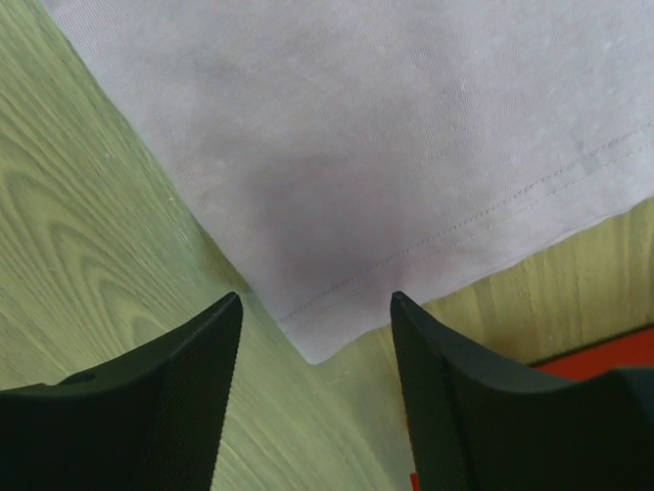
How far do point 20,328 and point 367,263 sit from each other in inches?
5.61

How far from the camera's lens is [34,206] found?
0.444ft

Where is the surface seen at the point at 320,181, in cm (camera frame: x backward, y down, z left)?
(-13.8, -2.3, 0.3)

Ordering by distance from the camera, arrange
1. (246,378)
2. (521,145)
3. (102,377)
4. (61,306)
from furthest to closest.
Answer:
(246,378) → (61,306) → (521,145) → (102,377)

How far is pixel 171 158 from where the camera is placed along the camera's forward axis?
0.130m

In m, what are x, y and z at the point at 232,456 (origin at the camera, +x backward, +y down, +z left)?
(-0.211, 0.111, 0.052)

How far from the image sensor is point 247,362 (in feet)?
0.584

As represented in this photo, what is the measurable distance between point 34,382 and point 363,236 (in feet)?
0.522

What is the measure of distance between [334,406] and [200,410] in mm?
109

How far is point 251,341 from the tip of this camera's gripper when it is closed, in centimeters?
4.1

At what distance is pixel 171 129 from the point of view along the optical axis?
12.6cm

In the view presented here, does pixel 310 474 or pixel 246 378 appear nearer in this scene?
pixel 246 378

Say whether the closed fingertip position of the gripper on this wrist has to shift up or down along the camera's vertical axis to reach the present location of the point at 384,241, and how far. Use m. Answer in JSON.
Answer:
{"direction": "up", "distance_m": 0.022}

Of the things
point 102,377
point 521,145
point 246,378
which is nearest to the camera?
point 102,377

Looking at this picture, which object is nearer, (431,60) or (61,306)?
(431,60)

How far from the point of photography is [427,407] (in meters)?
0.092

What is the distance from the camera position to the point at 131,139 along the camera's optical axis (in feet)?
0.415

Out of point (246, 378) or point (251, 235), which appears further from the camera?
point (246, 378)

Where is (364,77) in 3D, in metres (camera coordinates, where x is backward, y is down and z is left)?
(-0.122, -0.052, -0.011)

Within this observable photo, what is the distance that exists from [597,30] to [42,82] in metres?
0.166

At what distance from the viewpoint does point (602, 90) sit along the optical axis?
0.422 ft

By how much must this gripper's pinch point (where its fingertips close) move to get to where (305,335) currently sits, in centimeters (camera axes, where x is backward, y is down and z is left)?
(-2.3, 1.8, 0.5)

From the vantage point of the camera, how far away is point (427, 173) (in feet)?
0.456

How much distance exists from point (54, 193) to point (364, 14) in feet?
0.378

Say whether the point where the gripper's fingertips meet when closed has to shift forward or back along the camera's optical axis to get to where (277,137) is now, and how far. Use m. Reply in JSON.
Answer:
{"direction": "back", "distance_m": 0.020}

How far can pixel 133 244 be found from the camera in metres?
0.145
